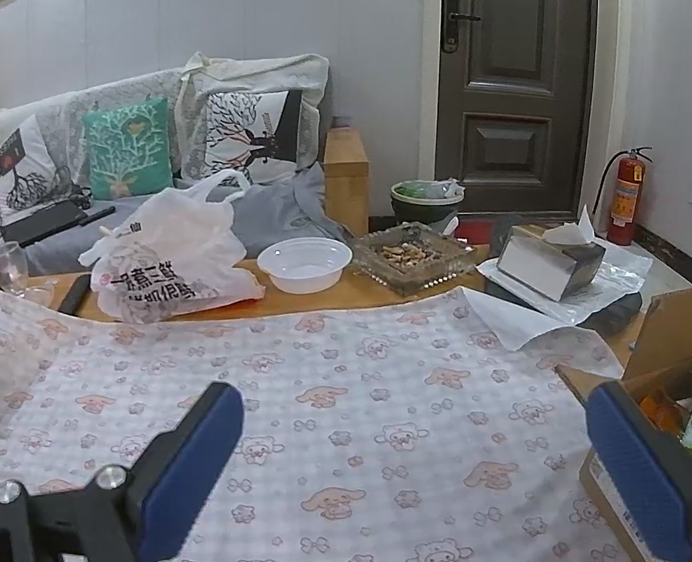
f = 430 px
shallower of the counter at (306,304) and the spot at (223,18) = counter at (306,304)
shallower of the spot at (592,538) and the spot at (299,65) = spot at (592,538)
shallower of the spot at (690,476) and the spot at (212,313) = spot at (690,476)
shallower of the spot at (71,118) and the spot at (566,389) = spot at (566,389)
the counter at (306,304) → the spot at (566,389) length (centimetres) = 35.4
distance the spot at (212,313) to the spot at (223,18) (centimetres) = 149.4
